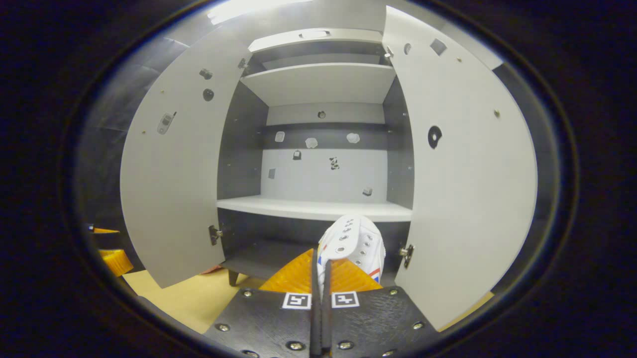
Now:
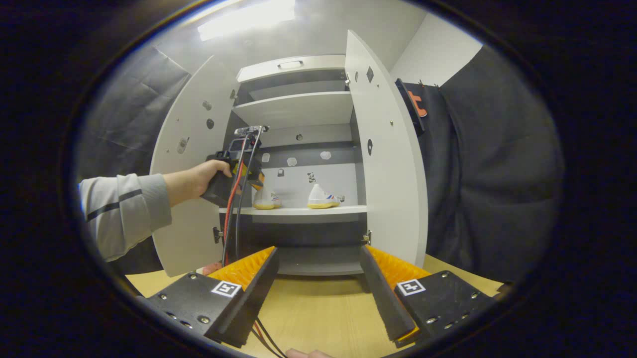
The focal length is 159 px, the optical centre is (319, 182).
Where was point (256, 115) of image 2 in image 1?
[270, 87]
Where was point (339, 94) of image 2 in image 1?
[375, 67]
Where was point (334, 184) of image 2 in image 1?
[361, 174]
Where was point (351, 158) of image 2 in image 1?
[383, 144]
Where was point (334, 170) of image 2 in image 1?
[362, 156]
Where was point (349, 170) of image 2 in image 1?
[379, 158]
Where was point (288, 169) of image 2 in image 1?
[307, 151]
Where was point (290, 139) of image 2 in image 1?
[311, 116]
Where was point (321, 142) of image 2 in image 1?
[348, 123]
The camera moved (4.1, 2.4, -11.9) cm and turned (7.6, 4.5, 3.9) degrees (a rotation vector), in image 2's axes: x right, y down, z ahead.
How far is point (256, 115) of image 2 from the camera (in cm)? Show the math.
In image 1: (270, 87)
Lens distortion: too large to triangulate
Estimated depth ≈ 60.0 cm
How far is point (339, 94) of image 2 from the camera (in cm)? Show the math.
In image 1: (375, 67)
Lens distortion: too large to triangulate
Estimated depth ≈ 49.1 cm
